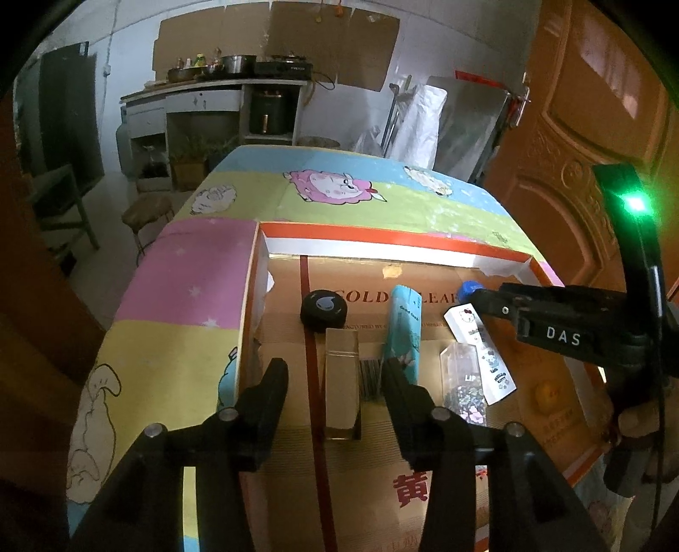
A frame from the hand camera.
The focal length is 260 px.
Query: Compared with pixel 512,140, is pixel 214,341 farther from the camera? Yes or no?
Result: no
Query: How much distance lies between pixel 332,438 and pixel 214,341, point to point in cm?
Result: 9.2
Query: If I'm looking through this camera, how far away is pixel 193,418 in cm?
Result: 11.5
Query: Say the depth of pixel 423,200. Report lengths in cm.
Result: 34.0
